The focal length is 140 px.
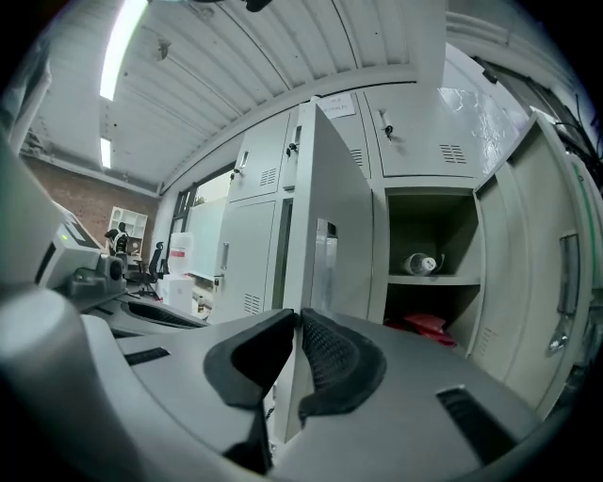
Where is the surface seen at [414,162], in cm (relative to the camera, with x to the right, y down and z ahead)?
(29.0, -19.3, 27.8)

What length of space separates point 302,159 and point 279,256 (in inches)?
13.09

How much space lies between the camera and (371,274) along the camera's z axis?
291 mm

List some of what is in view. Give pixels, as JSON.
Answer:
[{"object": "crumpled red bag", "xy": [425, 324]}]

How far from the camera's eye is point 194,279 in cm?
221.0

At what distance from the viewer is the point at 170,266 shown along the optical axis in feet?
4.156

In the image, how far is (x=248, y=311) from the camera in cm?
43.4

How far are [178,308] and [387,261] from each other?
1892 millimetres

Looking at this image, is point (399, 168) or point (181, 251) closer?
point (399, 168)

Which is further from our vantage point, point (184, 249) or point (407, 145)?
point (184, 249)

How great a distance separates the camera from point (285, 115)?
53.7cm

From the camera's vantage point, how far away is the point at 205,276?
75.36 inches

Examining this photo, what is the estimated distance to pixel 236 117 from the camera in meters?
1.468

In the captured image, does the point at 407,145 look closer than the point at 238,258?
Yes

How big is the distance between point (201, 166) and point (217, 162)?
1.336 ft

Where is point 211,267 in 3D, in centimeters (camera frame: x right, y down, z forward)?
(-128.4, 43.1, 186.8)

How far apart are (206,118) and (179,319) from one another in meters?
2.467

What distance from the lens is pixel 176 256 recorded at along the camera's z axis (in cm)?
128.3
